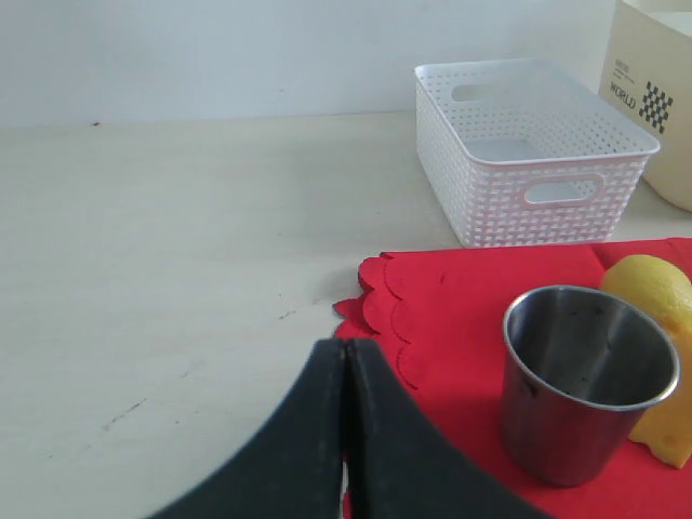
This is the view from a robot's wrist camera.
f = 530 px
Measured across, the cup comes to 0.099 metres.
